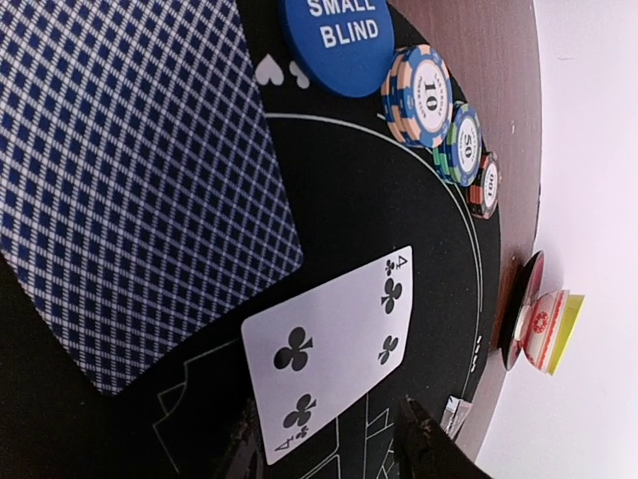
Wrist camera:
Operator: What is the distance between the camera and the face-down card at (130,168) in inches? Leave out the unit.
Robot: 2.3
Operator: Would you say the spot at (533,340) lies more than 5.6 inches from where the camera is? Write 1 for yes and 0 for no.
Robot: 1
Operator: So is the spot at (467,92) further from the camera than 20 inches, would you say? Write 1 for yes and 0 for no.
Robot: 0
